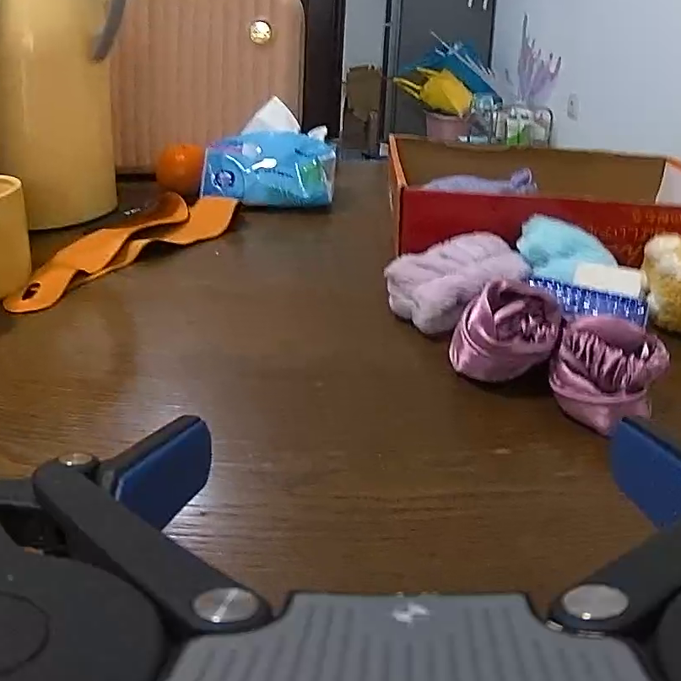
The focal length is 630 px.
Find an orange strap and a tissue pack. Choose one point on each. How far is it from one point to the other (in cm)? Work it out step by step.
Orange strap: pixel (121, 246), depth ≈ 47.1 cm
Tissue pack: pixel (269, 166), depth ≈ 60.3 cm
Gap across the image ≈ 12.5 cm
Depth gap = 60.3 - 47.1 = 13.2 cm
Distance = √(gap across the image² + depth gap²) = √(12.5² + 13.2²) = 18.2 cm
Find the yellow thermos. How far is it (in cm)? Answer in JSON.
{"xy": [50, 73], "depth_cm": 48.2}
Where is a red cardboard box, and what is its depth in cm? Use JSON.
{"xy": [577, 217], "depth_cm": 47.1}
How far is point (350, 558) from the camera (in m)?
0.219
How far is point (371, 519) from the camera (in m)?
0.240
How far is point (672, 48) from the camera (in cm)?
145.4
